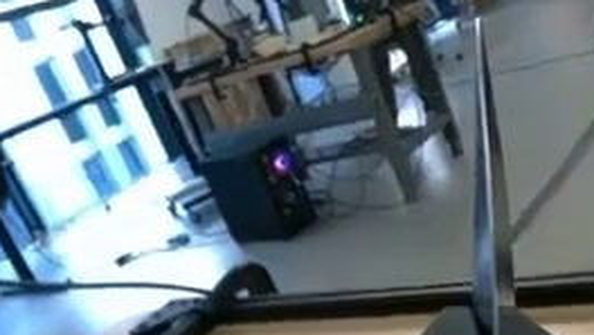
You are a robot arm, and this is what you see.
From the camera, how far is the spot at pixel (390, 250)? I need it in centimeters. ~313.4cm
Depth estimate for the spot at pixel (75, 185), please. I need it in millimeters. ~5090mm
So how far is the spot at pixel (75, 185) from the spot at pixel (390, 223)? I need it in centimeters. ~249.6cm
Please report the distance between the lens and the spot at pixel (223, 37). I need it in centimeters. ~393.5cm
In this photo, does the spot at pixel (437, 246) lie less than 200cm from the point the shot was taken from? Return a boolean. false
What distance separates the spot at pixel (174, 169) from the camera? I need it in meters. ~5.181m
